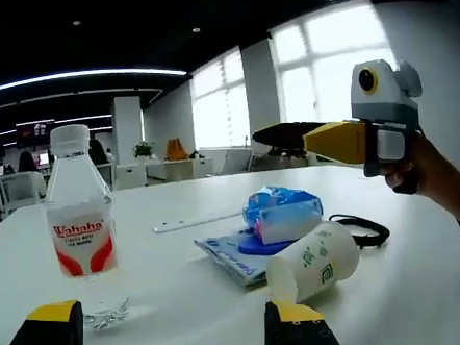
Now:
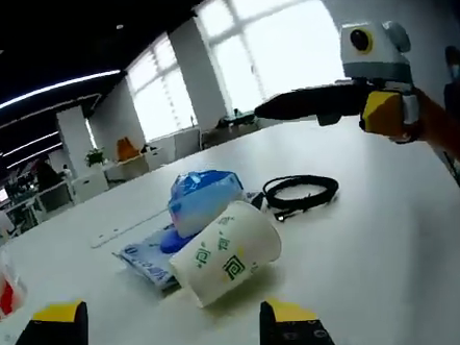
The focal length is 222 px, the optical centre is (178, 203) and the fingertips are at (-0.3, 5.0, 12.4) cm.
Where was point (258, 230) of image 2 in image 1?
[348, 249]
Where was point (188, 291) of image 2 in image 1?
[278, 289]
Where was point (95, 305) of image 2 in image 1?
[170, 287]
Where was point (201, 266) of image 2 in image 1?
[306, 266]
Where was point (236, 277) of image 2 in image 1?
[325, 283]
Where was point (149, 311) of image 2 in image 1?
[232, 301]
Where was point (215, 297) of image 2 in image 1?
[306, 296]
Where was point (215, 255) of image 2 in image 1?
[317, 260]
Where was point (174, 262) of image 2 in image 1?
[283, 257]
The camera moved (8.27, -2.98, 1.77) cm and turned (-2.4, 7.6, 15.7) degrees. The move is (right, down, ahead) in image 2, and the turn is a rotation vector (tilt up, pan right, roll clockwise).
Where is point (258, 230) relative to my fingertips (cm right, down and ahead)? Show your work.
Same point in image 1: (348, 249)
Lens distortion: too large to triangulate
Estimated depth ≈ 17.3 cm
Right of the camera ≈ 6.7 cm
Down from the camera ≈ 2.2 cm
Offset = (right, down, depth) - fingertips = (6.7, 2.2, 17.3) - (-0.3, 5.0, 12.4) = (7.0, -2.8, 4.9) cm
Between the fingers? no
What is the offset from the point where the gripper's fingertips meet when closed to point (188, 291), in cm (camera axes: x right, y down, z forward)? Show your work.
Same point in image 1: (278, 289)
Lens distortion: too large to triangulate
Estimated depth ≈ 19.1 cm
Right of the camera ≈ 1.0 cm
Down from the camera ≈ 8.0 cm
Offset = (right, down, depth) - fingertips = (1.0, 8.0, 19.1) - (-0.3, 5.0, 12.4) = (1.3, 3.0, 6.7) cm
Between the fingers? no
